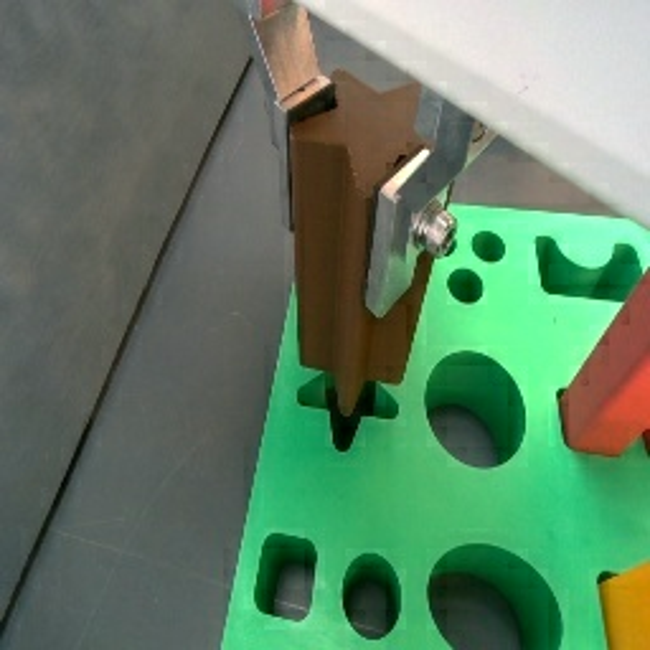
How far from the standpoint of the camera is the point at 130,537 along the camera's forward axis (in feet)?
0.81

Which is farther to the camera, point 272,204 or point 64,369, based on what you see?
point 272,204

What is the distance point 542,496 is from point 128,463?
0.820 feet

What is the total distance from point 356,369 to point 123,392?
201mm

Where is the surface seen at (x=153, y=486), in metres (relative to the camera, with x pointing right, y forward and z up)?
(-0.108, 0.261, -0.078)

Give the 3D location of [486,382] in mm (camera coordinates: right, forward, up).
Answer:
(101, 238, -24)

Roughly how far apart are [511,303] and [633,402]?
8.5 centimetres

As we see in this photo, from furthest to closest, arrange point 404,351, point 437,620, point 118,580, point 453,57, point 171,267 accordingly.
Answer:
point 171,267 > point 118,580 > point 437,620 > point 404,351 > point 453,57

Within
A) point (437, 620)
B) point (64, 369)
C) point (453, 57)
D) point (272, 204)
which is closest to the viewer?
point (453, 57)

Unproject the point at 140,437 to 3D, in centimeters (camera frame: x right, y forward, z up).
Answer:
(-12.3, 27.6, -5.8)

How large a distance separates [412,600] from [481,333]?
0.389 feet

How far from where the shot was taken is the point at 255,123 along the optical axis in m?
0.43

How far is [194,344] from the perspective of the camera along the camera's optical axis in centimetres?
30.8

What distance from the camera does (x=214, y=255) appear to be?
0.35 m

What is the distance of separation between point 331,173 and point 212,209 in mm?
264

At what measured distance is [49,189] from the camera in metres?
0.29

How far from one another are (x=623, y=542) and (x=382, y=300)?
145mm

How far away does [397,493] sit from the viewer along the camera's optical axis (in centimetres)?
19.6

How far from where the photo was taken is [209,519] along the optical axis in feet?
0.81

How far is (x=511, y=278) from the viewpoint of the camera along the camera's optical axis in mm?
249

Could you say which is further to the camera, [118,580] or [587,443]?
[118,580]

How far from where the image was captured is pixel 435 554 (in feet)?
0.60

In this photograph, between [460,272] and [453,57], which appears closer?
[453,57]
